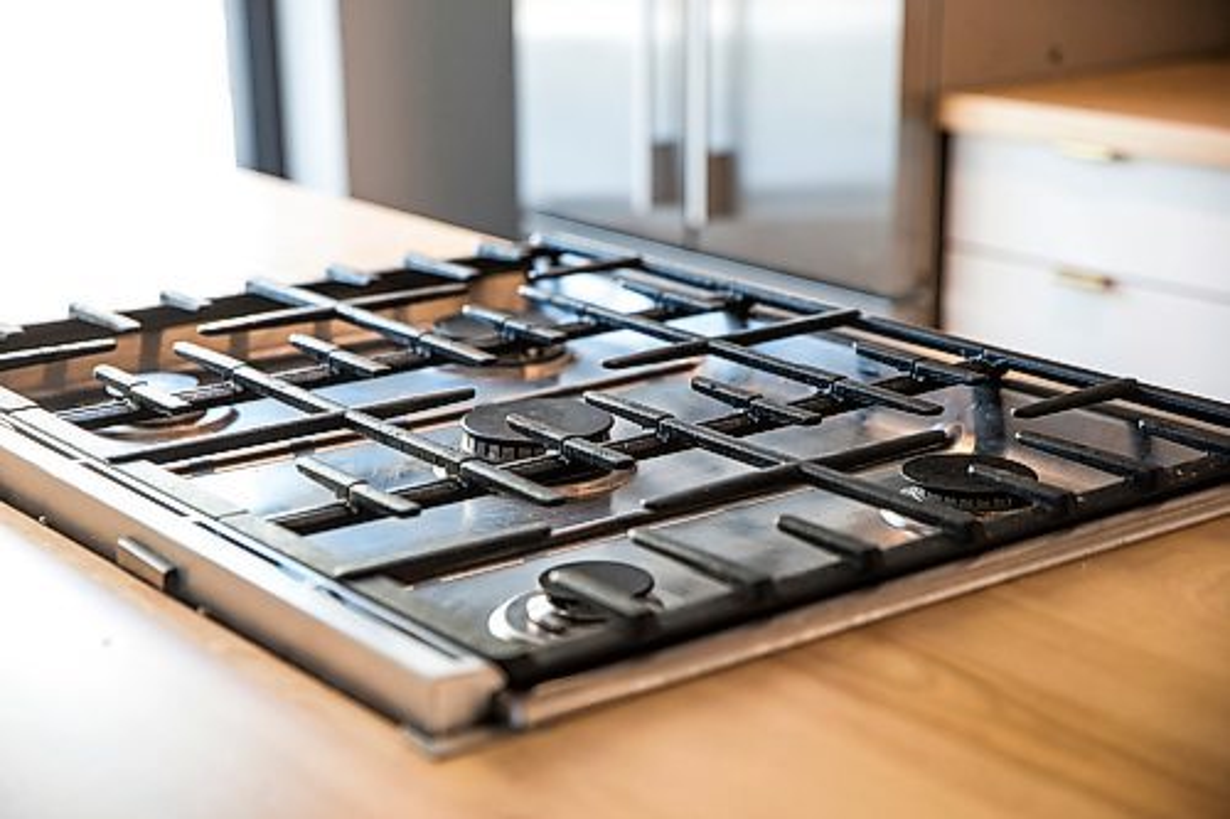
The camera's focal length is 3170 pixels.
Input: What length does the round burner cap at [547, 411] have?
1) 0.19 m 2) 0.04 m 3) 0.09 m 4) 0.39 m
Output: 3)
Input: What size is the gas burner at [567, 601] along its longest edge?
1) 0.02 m 2) 0.04 m 3) 0.09 m 4) 0.17 m
Output: 3)
Input: Please tell me the depth of the round burner cap at [547, 411] as seen from the camera.
1) 4.05 m 2) 8.47 m 3) 0.92 m 4) 1.93 m
Output: 4)
